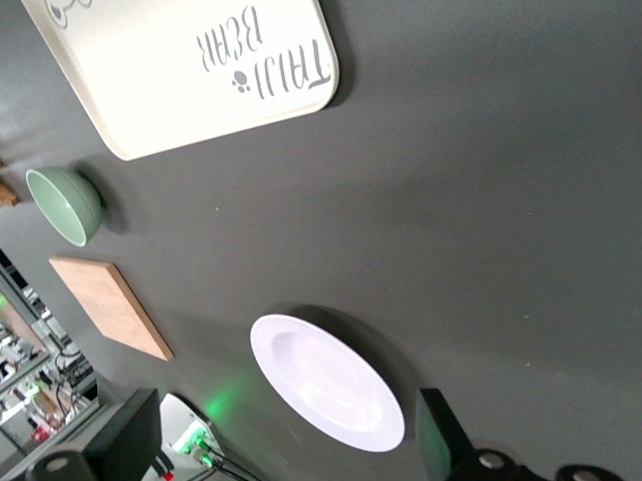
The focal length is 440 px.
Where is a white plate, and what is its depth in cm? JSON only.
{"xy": [314, 371], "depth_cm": 57.1}
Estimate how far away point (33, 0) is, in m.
0.487
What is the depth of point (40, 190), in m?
0.688
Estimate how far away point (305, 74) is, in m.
0.329
